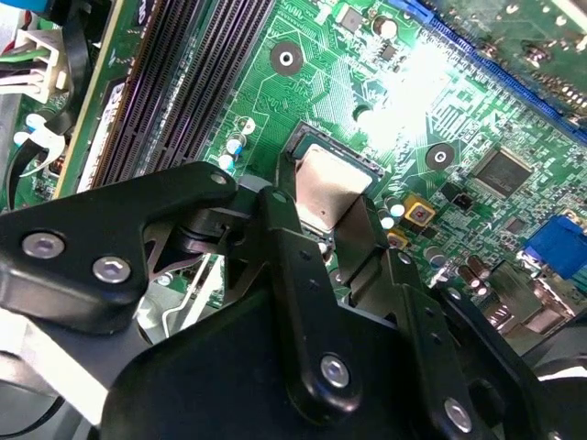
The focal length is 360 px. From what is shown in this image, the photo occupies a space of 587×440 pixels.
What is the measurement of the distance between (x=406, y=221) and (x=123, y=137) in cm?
12.5

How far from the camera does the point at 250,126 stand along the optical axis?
0.476 feet

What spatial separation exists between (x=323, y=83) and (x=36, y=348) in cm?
11.9

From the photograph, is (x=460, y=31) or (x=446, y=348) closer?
(x=446, y=348)

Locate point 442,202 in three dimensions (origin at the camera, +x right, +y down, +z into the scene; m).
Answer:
(0.068, -0.007, 0.165)

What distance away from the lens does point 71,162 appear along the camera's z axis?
0.373ft

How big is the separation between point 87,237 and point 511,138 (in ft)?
0.516

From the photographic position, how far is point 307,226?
0.535ft

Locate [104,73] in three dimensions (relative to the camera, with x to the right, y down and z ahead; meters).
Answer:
(-0.054, -0.041, 0.102)

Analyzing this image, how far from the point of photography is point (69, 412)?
0.699ft

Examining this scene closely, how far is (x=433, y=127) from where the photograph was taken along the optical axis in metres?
0.147

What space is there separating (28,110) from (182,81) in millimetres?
65

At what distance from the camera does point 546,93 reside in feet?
0.383

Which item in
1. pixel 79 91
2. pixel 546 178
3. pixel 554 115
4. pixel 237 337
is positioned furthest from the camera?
pixel 546 178

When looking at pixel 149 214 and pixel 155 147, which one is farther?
pixel 155 147

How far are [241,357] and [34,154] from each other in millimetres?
129

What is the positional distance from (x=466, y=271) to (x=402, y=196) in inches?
2.15

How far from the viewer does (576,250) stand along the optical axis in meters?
0.154

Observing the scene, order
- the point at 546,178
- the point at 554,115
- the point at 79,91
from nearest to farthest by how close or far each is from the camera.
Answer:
the point at 79,91
the point at 554,115
the point at 546,178

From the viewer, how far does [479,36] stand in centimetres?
10.5

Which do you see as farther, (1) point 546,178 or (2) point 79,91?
(1) point 546,178

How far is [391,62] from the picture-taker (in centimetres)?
13.4

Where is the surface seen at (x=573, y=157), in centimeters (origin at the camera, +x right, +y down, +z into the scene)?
(12.1, -2.6, 15.4)
